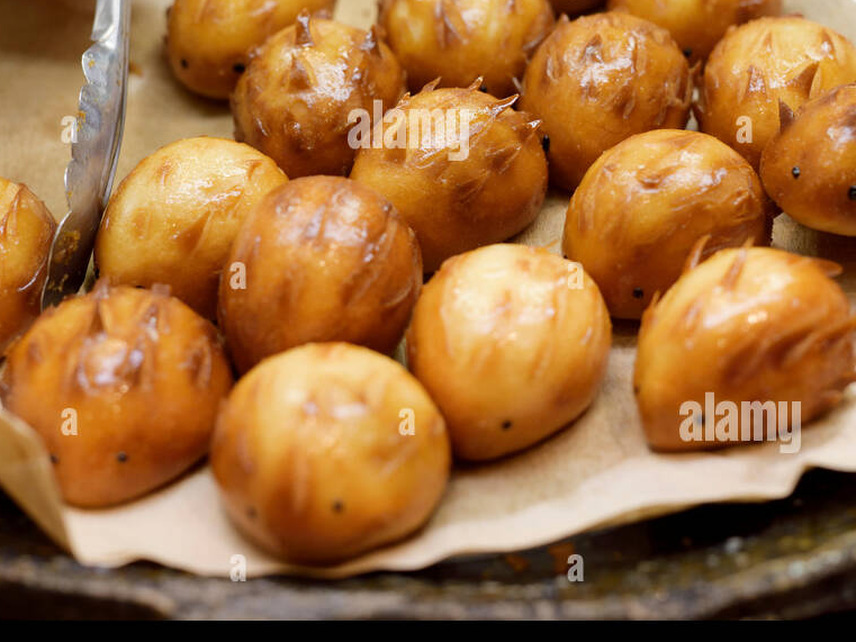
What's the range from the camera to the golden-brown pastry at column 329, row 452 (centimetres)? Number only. 50.0
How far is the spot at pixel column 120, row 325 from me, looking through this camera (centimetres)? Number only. 53.4
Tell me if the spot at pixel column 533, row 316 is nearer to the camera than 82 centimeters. Yep
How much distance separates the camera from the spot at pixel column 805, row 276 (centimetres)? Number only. 53.7
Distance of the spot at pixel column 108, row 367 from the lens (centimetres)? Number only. 52.5
